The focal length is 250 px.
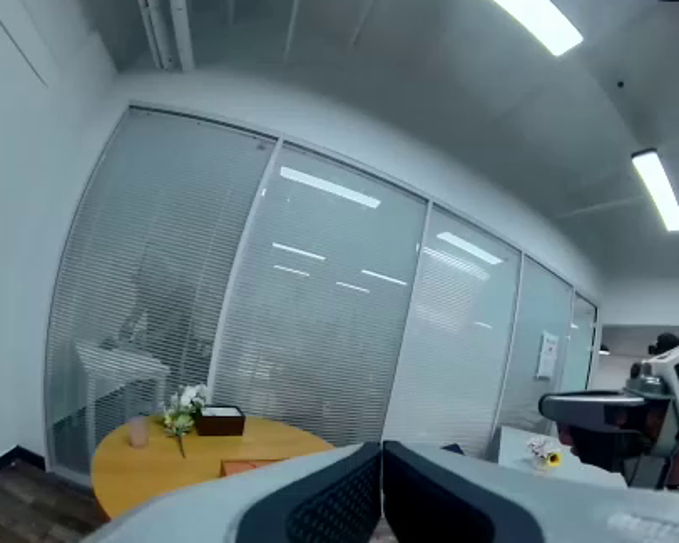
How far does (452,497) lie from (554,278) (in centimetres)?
306.0

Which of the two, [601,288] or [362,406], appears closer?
[362,406]

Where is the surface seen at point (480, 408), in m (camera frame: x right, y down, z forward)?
(1.139, 1.105, 1.645)

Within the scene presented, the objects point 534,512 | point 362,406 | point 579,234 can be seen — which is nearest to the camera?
point 534,512

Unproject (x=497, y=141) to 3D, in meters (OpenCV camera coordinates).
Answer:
(1.492, -1.372, 2.141)

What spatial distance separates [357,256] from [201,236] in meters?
0.92

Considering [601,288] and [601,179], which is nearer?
[601,179]

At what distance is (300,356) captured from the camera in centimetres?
142.6

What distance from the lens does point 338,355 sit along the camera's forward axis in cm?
147.8

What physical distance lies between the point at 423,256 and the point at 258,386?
4.482 ft

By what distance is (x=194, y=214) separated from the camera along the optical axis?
141.4cm

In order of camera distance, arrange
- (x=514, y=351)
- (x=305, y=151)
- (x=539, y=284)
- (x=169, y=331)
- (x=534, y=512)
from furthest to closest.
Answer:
(x=539, y=284), (x=514, y=351), (x=305, y=151), (x=169, y=331), (x=534, y=512)

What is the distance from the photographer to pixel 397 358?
1.55 m

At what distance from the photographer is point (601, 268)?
254.2cm

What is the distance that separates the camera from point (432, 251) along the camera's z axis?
1752 mm

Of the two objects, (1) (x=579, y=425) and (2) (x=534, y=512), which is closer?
(2) (x=534, y=512)

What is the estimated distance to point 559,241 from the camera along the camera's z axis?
88.83 inches

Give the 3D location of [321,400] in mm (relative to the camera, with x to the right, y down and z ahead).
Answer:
(-127, 770, 1406)

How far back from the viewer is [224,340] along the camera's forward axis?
1.35m

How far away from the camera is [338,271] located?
1.56 m

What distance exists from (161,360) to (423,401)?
5.499 ft

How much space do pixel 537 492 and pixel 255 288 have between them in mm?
1491

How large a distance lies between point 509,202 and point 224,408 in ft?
8.94
